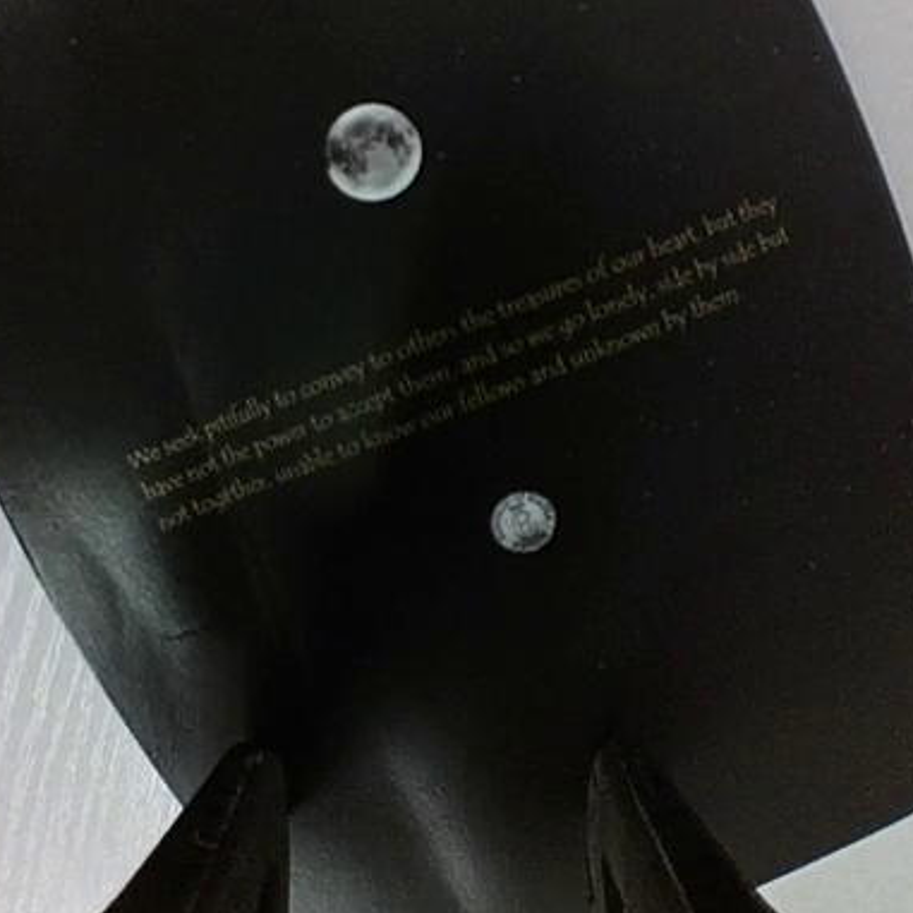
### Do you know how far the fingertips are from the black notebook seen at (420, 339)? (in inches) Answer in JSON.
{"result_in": 2.1}

